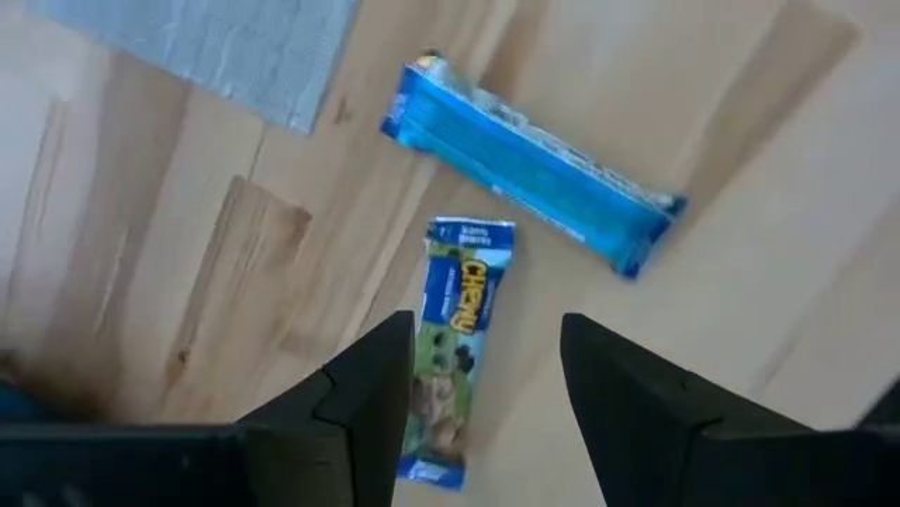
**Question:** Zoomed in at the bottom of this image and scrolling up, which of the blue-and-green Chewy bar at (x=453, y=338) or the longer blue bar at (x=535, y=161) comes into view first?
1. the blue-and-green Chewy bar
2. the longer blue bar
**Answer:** 1

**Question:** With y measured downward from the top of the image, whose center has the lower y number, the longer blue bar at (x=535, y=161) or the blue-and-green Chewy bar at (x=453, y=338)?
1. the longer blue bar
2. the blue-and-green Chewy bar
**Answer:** 1

